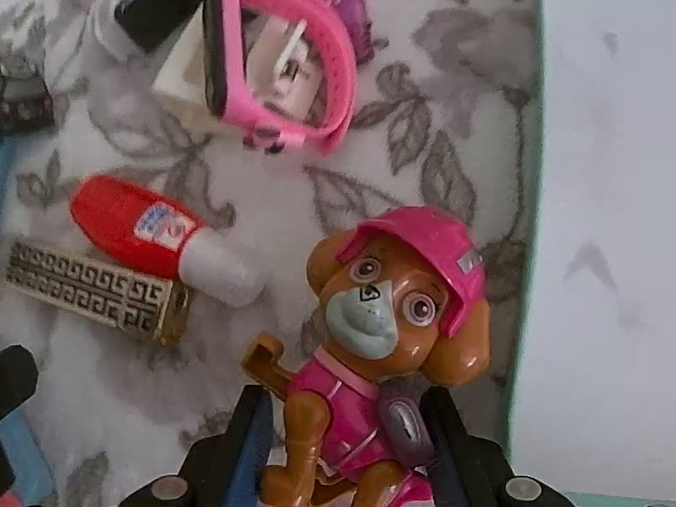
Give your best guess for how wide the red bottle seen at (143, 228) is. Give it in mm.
24
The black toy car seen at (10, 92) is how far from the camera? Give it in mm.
162
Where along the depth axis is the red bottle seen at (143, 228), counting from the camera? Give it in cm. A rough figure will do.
14
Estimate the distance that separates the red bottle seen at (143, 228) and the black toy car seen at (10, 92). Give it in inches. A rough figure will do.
4
